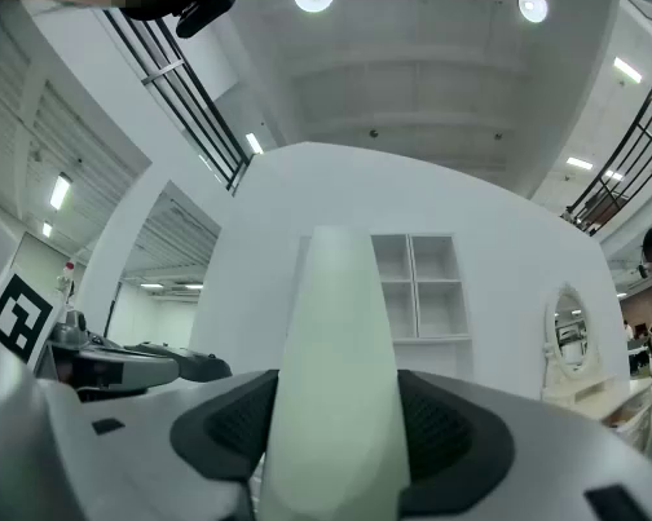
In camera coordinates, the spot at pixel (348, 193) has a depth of one hundred seventy-six centimetres.
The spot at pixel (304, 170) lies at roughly two hundred ten centimetres from the camera.
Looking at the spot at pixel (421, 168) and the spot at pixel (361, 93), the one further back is the spot at pixel (361, 93).
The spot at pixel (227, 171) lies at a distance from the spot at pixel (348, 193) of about one hundred seventy-two centimetres.
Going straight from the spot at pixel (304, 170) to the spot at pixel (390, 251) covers one hundred forty-one centimetres.
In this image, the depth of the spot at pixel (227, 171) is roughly two hundred thirty-four centimetres.
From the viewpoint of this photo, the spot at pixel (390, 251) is one hundred thirty-one centimetres away.
